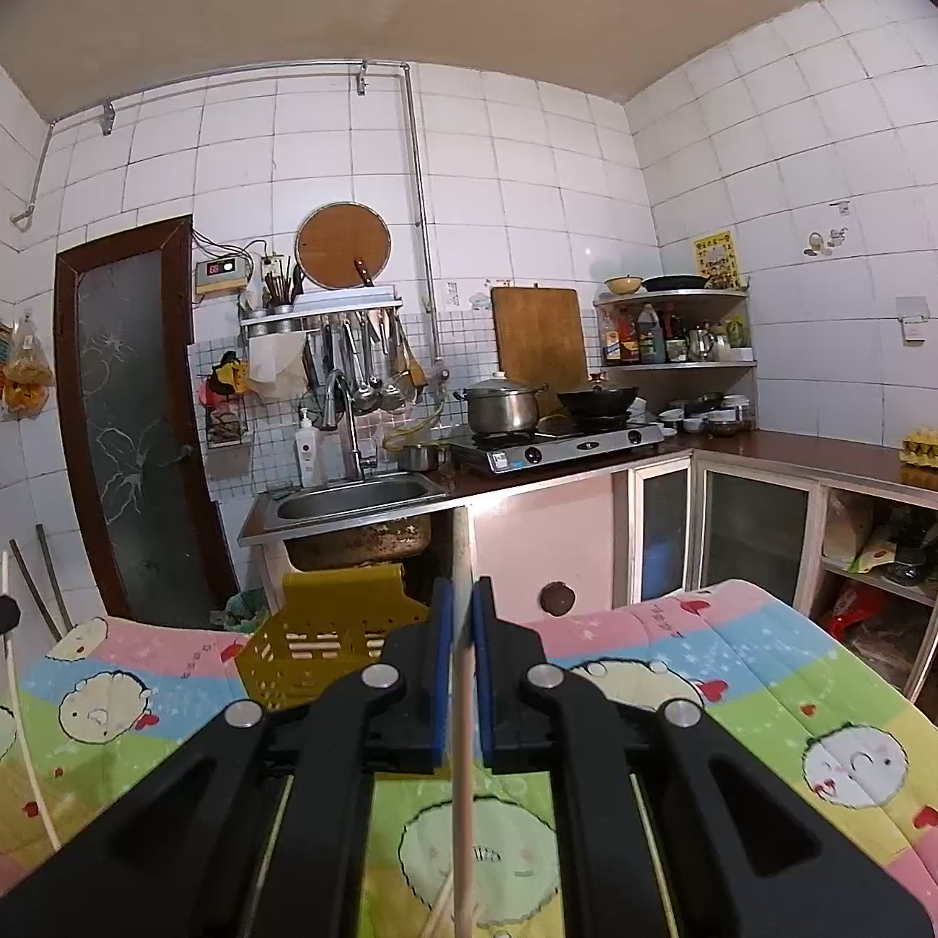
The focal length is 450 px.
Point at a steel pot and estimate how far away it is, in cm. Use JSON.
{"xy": [499, 405], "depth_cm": 141.6}
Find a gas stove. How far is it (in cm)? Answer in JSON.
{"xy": [487, 454], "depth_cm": 131.8}
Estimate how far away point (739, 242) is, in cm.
155.1
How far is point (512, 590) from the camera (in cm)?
138.7
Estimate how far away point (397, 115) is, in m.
1.479
